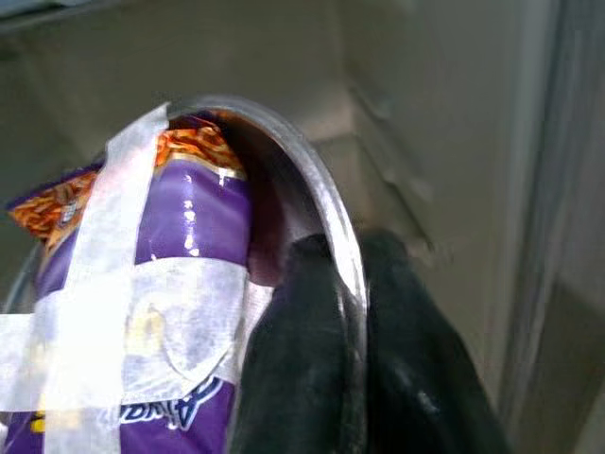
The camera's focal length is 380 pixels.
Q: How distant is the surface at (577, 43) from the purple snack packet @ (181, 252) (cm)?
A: They're about 12.7 centimetres apart.
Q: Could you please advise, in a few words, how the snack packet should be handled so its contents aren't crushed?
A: Grip it gently, without squeezing hard.
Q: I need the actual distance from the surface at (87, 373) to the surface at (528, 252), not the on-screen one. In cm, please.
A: About 16.7 centimetres, straight-line.
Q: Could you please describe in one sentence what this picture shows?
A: A black two-fingered gripper straddles the rim of a shiny metal container holding a purple snack packet with strips of white tape across it.
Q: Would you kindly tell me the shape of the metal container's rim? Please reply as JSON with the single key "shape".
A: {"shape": "curved"}
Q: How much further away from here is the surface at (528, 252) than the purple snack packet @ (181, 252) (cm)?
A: The gap is 5.8 centimetres.
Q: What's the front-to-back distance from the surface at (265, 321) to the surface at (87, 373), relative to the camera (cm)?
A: I'd say 2.5 centimetres.
